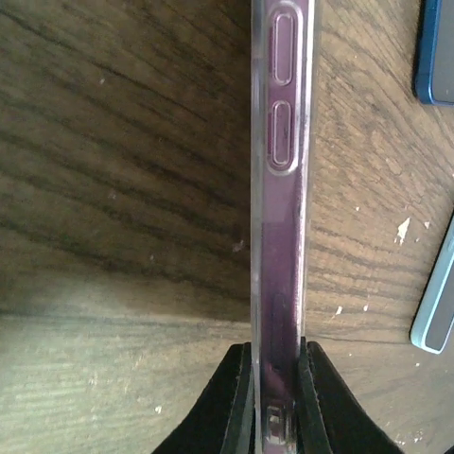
In the image, going from the blue phone near 450,23 to the teal-edged phone near 437,311, is the direction up or down? Down
Going by the photo, to move the purple phone near 284,26 to where the blue phone near 450,23 is, would you go right or left? Right
As seen in the frame, on which horizontal side of the teal-edged phone near 437,311 are the fingertips? Left
If the robot picked up the blue phone near 450,23 and carried it to the purple phone near 284,26, would that object end up farther from the camera or closer to it than where it started? Closer
So to get the teal-edged phone near 437,311 to the purple phone near 284,26, are we moving it closer to the camera or farther from the camera? Closer
If the robot picked up the teal-edged phone near 437,311 and carried it over to the purple phone near 284,26, would it move up or down in the image? Up
